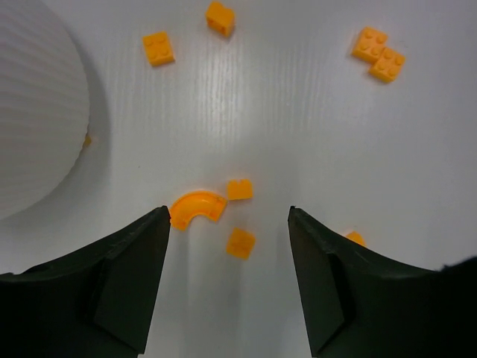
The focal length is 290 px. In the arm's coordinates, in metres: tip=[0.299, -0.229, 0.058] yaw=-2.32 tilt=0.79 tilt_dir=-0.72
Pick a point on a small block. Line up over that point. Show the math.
Small block: pixel (241, 244)
Going straight down, the gripper lands at: (233, 202)
Error right in the image ≈ 0.005 m
Error up in the image ≈ -0.029 m
Image right, in the arm's axes = (cos(yaw), sin(yaw)) = (cos(-2.32), sin(-2.32)) = (-0.681, -0.732)
Image up, in the arm's axes = (-sin(yaw), cos(yaw)) = (0.732, -0.681)
Move = error right × image right + error up × image up = 0.005 × (-0.681, -0.732) + (-0.029) × (0.732, -0.681) = (-0.025, 0.016) m
New position = tip + move = (0.299, -0.229) + (-0.025, 0.016) = (0.274, -0.213) m
Distance to move = √((-0.025)² + 0.016²) = 0.030 m
Already lined up (within 0.02 m)? 0.030 ≥ 0.02, so no
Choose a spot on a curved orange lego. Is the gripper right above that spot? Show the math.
Curved orange lego: pixel (207, 204)
Going straight down, the gripper lands at: (233, 202)
Error right in the image ≈ -0.017 m
Error up in the image ≈ -0.002 m
Image right, in the arm's axes = (cos(yaw), sin(yaw)) = (cos(-2.32), sin(-2.32)) = (-0.681, -0.732)
Image up, in the arm's axes = (-sin(yaw), cos(yaw)) = (0.732, -0.681)
Move = error right × image right + error up × image up = -0.017 × (-0.681, -0.732) + (-0.002) × (0.732, -0.681) = (0.010, 0.014) m
New position = tip + move = (0.299, -0.229) + (0.010, 0.014) = (0.309, -0.215) m
Distance to move = √(0.010² + 0.014²) = 0.017 m
Lined up (within 0.02 m)? 0.017 < 0.02, so yes
